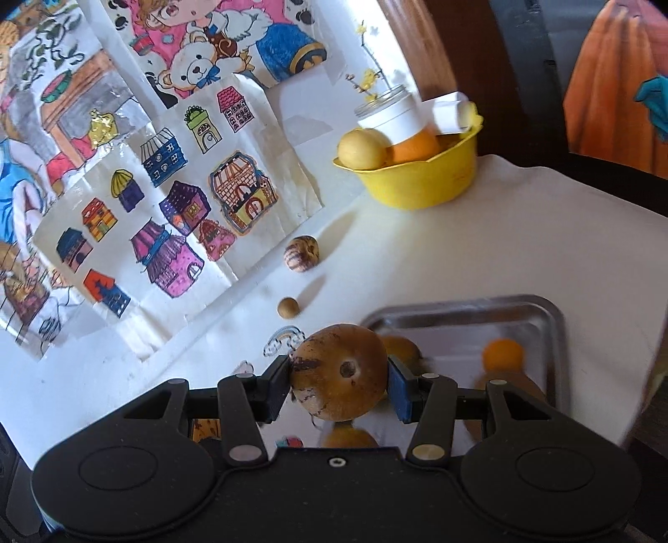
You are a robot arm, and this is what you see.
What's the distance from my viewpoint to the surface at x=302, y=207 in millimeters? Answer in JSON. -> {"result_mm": 466}
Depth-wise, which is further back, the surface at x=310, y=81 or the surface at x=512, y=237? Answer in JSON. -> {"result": "surface at x=310, y=81"}
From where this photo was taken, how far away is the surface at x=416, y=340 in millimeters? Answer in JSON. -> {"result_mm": 289}
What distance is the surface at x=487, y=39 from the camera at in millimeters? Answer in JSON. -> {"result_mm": 369}
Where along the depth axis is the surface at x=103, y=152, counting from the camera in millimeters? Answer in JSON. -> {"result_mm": 274}
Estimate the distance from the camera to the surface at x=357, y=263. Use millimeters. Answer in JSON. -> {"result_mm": 402}
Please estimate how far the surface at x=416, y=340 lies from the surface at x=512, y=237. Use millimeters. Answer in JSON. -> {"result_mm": 167}
